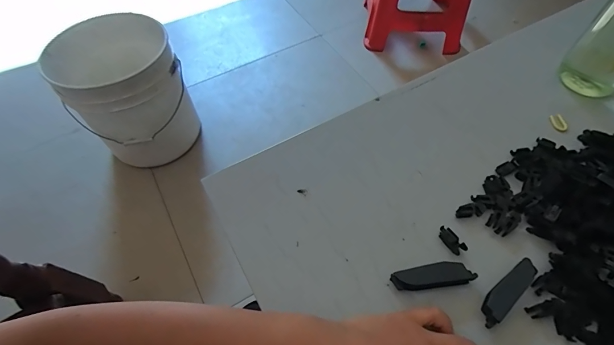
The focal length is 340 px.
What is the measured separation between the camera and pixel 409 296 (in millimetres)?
308

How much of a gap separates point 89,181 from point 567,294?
129.0cm

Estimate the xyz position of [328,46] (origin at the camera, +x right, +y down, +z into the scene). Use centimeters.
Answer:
(8.7, -49.9, 133.8)

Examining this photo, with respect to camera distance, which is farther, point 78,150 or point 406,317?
point 78,150

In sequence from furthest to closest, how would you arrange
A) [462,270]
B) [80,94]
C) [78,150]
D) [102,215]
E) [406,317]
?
[102,215] → [78,150] → [80,94] → [462,270] → [406,317]

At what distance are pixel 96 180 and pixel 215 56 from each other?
0.65m

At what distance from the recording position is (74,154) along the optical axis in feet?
3.57

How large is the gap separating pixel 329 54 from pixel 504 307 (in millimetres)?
1171

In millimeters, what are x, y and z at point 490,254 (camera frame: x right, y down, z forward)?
(175, 78, 321)

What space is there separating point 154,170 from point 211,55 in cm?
55.5

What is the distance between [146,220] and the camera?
1.21 meters

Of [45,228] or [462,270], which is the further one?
[45,228]

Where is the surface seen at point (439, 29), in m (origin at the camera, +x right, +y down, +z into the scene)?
(0.496, -0.532, 1.257)

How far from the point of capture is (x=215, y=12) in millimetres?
1541

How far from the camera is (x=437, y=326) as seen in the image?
278 mm

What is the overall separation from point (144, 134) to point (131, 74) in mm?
188

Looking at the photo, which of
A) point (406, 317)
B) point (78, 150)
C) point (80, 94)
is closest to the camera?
point (406, 317)

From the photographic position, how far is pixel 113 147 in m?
1.09

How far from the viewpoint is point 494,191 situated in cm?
35.3

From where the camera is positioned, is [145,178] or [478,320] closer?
[478,320]

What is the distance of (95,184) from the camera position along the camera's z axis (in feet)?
3.77

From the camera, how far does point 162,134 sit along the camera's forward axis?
93.4 centimetres

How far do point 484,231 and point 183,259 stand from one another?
1.18 metres
